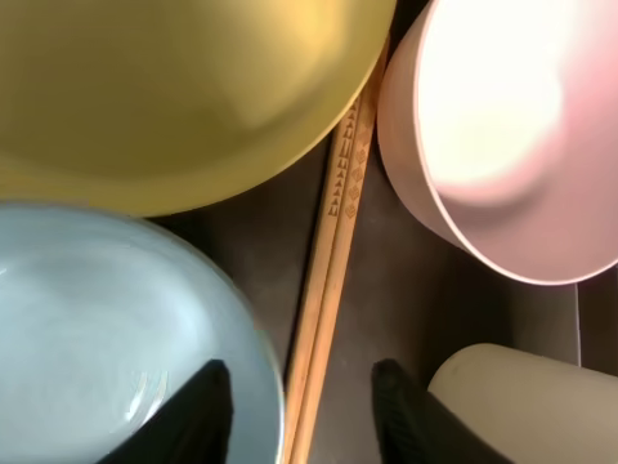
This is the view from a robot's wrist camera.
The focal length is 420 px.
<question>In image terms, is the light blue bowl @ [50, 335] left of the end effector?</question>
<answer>yes</answer>
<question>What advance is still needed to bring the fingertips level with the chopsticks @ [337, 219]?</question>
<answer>78 millimeters</answer>
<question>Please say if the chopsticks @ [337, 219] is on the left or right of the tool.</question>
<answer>right</answer>
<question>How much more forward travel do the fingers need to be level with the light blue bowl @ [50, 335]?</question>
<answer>38 millimeters</answer>
